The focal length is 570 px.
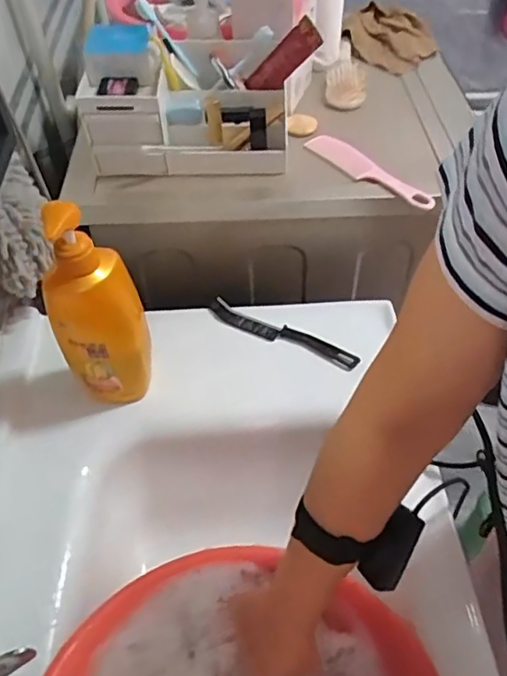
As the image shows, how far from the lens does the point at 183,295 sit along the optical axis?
848 millimetres

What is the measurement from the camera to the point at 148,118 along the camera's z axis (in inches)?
27.57

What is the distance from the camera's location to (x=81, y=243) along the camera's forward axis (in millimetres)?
531

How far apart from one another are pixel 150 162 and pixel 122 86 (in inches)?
3.70

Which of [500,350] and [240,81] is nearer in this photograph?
[500,350]

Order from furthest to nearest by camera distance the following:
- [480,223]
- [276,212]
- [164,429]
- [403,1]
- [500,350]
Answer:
[403,1]
[276,212]
[164,429]
[500,350]
[480,223]

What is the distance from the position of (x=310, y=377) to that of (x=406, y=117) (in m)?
1.341

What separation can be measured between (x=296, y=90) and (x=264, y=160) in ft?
0.672

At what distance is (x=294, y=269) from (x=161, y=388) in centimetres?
26.9

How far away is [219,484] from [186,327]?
0.205 meters

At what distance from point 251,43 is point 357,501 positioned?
0.616m

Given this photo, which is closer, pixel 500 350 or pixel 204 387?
pixel 500 350

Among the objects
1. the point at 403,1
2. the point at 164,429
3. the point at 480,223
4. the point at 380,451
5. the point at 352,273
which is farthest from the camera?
the point at 403,1

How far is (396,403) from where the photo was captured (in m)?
0.392

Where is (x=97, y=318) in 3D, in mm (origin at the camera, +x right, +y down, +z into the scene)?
(-153, -19, 563)

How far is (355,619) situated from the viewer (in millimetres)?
566

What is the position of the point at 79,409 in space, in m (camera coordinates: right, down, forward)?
(-0.216, 0.089, 0.717)

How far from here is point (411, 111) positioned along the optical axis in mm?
1740

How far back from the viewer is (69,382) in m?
0.722

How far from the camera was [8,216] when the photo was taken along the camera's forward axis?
2.062 feet

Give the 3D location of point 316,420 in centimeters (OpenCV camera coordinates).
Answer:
(7.8, 10.2, 69.4)

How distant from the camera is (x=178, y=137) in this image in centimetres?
76.2
